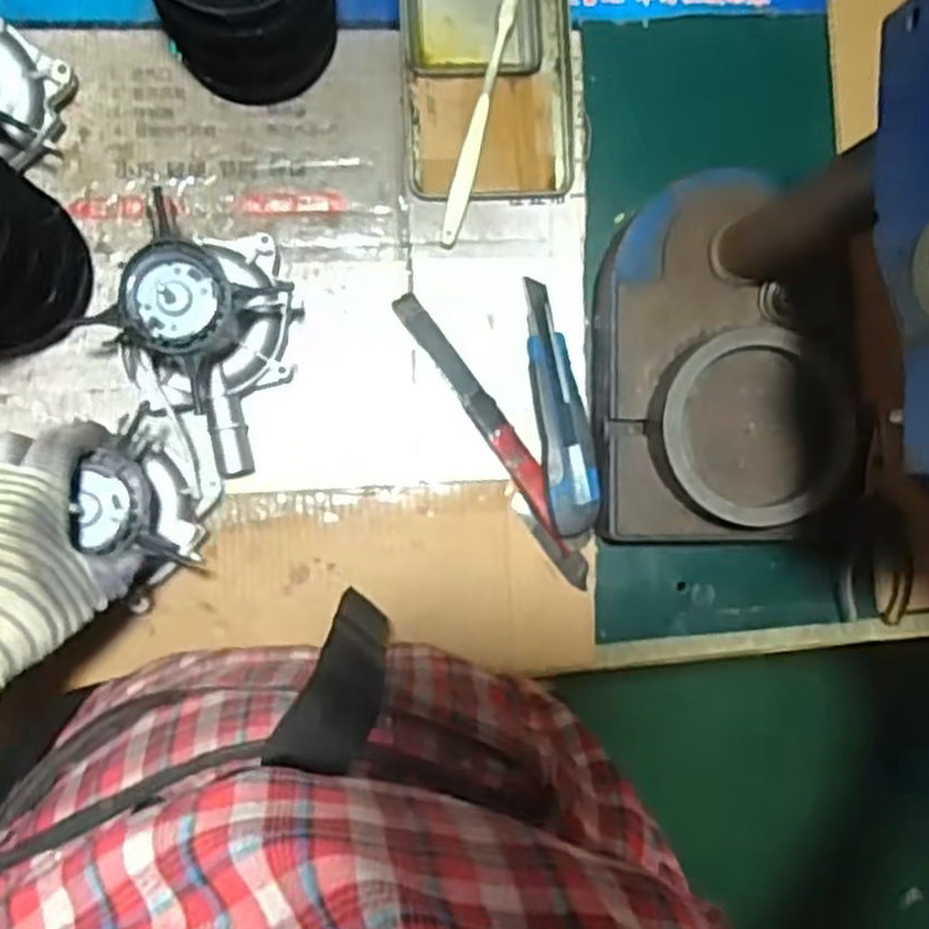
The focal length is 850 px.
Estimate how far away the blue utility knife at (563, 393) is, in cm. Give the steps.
Edge pixels: (543, 283), (580, 539)
True size parallel to the image plane: about 18.0 cm
Size in pixels = sqrt((580 - 543)^2 + (539 - 283)^2) = 259 px
Depth = focal length * true size / size in pixels = 850 * 18.0 / 259 = 59.1 cm
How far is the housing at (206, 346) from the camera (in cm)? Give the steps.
Edge pixels: (152, 188), (243, 476)
True size parallel to the image plane: about 19.1 cm
Size in pixels = sqrt((243 - 152)^2 + (476 - 188)^2) = 302 px
Depth = focal length * true size / size in pixels = 850 * 19.1 / 302 = 53.8 cm
